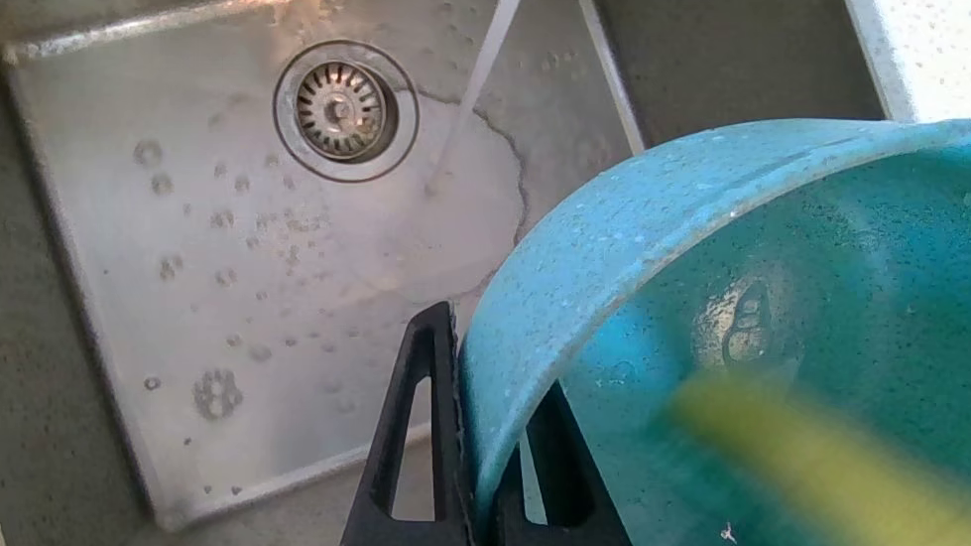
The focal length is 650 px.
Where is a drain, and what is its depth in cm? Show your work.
Location: (345, 105)
Opposite edges: (274, 111), (418, 111)
Size in the image = 418 - 274 = 144 px
Physical size: about 12.2 cm
Distance from the camera = focal length * physical size / size in the image = 650 * 12.2 / 144 = 55.1 cm
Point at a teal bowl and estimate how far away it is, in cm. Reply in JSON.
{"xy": [799, 249], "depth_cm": 14.7}
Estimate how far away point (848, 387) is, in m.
0.158
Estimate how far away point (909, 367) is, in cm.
14.9
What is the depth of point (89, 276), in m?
0.490
